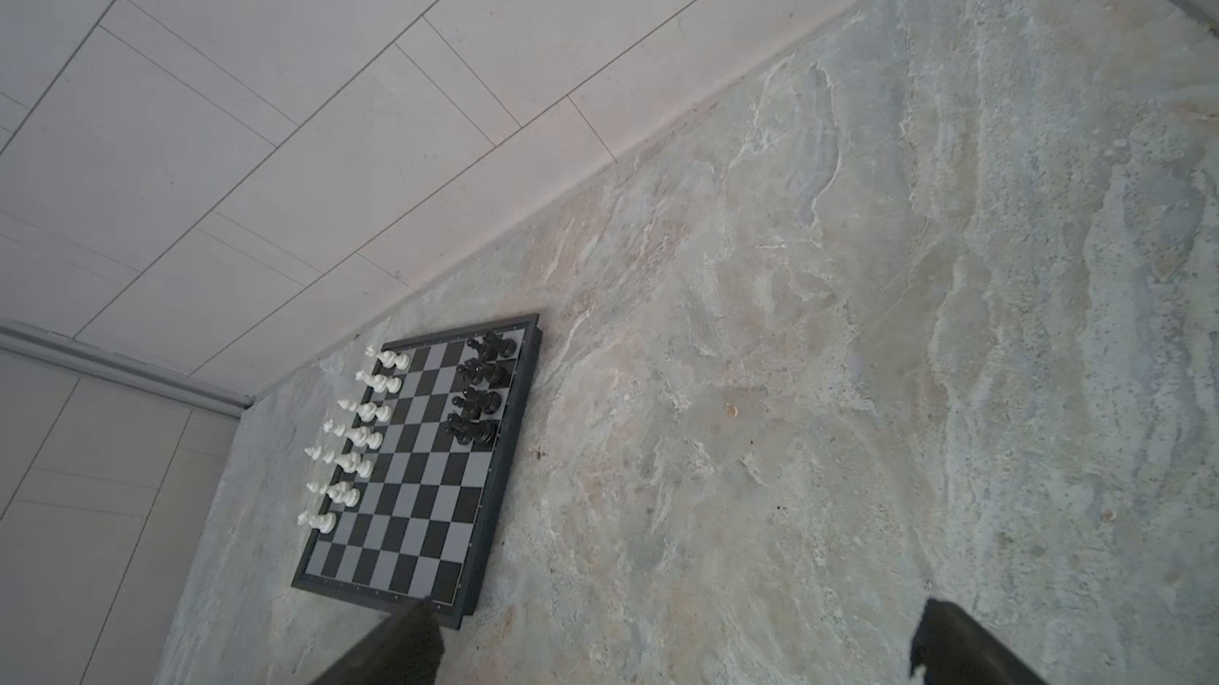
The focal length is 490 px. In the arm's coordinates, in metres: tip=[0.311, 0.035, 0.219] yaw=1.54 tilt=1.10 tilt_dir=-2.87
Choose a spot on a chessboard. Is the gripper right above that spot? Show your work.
Chessboard: pixel (405, 547)
Going straight down, the gripper lands at: (875, 652)
Offset right in the picture ≈ -0.376 m
Offset up in the picture ≈ 0.082 m
Picture right, in the arm's axes = (cos(yaw), sin(yaw)) = (cos(1.54), sin(1.54)) = (0.031, 1.000)
Picture up, in the arm's axes = (-sin(yaw), cos(yaw)) = (-1.000, 0.031)
Move = offset right * picture right + offset up * picture up = -0.376 * (0.031, 1.000) + 0.082 * (-1.000, 0.031) = (-0.094, -0.373) m
Target = tip + move = (0.311, 0.035) + (-0.094, -0.373) = (0.217, -0.338) m
Length of the move = sqrt((-0.094)^2 + (-0.373)^2) = 0.385 m
Lined up (within 0.02 m)? 0.385 >= 0.02, so no
